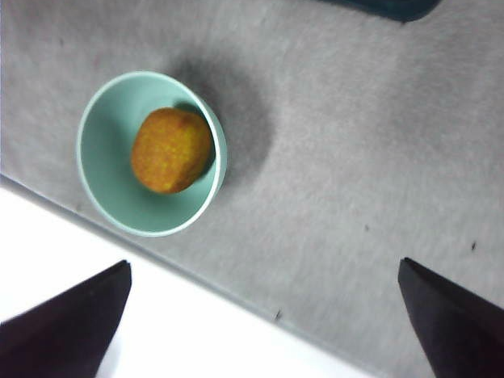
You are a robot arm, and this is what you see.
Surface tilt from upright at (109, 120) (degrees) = 18
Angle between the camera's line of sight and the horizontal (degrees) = 70
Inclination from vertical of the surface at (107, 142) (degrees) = 22
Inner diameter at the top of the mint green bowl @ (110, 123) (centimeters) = 11.3
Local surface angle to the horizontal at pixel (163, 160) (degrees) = 10
